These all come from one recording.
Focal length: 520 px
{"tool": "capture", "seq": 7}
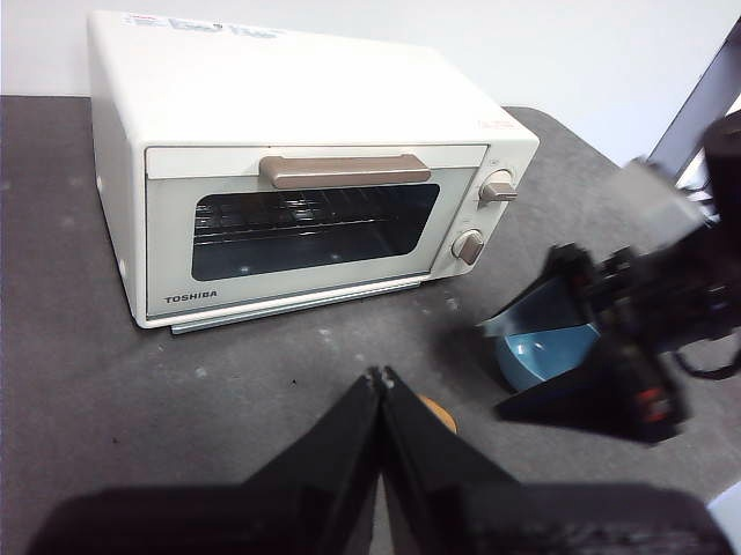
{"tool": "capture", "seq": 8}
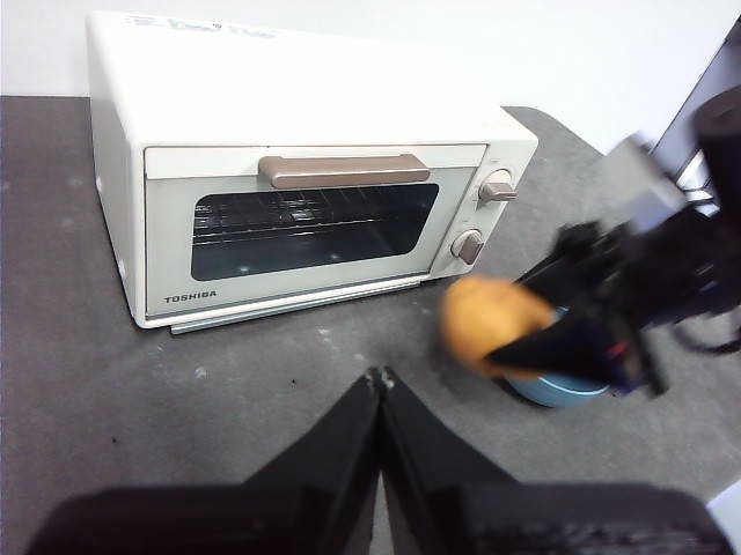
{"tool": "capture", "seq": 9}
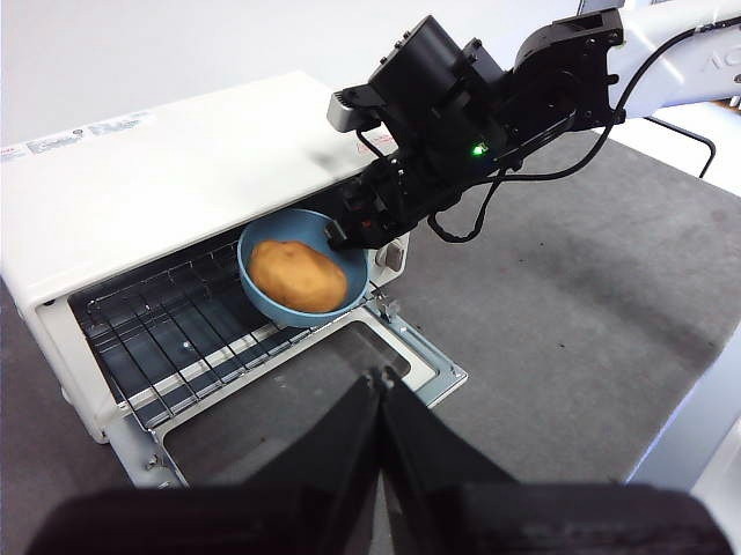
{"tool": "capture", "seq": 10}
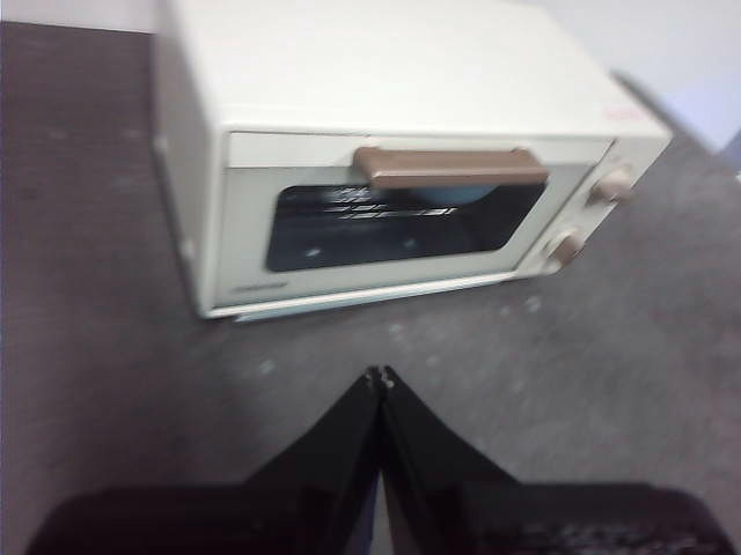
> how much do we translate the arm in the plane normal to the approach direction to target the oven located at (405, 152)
right by 0.016 meters / up by 0.030 meters
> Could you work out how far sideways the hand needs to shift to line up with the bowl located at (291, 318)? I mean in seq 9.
left by 0.078 meters
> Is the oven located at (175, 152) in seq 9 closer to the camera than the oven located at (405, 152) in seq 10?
no
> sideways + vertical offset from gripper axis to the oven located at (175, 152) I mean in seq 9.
left by 0.183 meters / up by 0.012 meters
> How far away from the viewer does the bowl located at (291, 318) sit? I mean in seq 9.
roughly 0.458 meters
